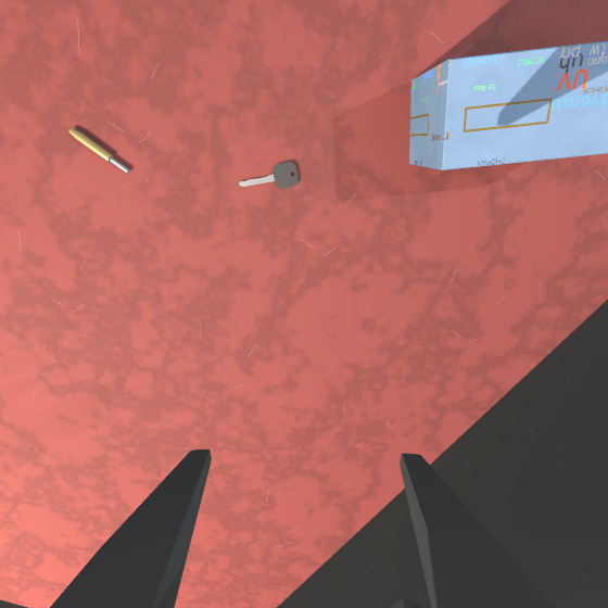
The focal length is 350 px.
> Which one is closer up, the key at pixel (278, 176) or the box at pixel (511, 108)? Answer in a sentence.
The box sits closer.
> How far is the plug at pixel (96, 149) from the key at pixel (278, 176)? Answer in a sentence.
I get 6.5 in.
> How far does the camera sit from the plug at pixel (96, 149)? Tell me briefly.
Estimated at 12.4 in.
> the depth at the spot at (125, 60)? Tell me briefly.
Close to 11.6 in.
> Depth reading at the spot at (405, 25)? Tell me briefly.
Estimated at 11.2 in.
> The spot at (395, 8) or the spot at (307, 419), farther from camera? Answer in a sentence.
The spot at (307, 419) is further.
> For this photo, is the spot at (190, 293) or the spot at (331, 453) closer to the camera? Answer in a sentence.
The spot at (190, 293) is nearer the lens.
